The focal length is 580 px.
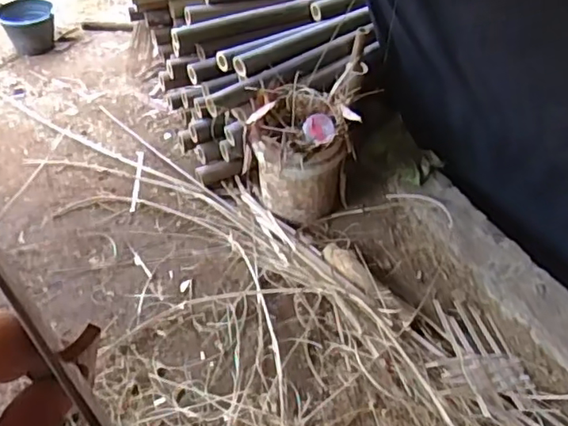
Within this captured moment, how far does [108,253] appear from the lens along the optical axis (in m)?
1.949

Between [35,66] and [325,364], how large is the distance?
6.430 feet

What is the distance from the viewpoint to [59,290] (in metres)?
1.829

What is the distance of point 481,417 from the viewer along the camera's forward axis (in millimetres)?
1515

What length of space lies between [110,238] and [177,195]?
0.912 feet

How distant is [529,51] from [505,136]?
32.0 cm

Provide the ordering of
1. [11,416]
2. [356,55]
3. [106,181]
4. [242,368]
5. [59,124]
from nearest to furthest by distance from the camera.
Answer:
[11,416] → [242,368] → [356,55] → [106,181] → [59,124]

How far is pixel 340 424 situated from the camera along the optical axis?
1552mm

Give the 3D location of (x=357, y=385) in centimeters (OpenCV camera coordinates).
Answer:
(20.0, 45.7, 161.1)

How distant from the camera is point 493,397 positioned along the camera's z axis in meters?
1.550

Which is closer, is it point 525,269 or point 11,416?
point 11,416

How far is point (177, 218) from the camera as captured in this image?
203.1 cm

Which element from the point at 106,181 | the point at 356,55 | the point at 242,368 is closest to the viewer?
the point at 242,368

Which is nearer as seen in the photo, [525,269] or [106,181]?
[525,269]

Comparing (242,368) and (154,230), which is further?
(154,230)

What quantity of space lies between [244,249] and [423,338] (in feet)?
2.062

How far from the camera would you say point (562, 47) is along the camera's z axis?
165.8cm

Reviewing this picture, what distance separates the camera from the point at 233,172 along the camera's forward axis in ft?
6.816

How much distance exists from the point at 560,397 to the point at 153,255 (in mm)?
1257

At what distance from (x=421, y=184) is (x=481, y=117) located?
315 mm

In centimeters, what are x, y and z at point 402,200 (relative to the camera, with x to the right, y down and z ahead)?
(42.1, -4.6, 206.2)

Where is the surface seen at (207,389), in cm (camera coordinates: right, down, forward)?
(-20.2, 46.6, 161.5)

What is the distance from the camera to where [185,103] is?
2.174m
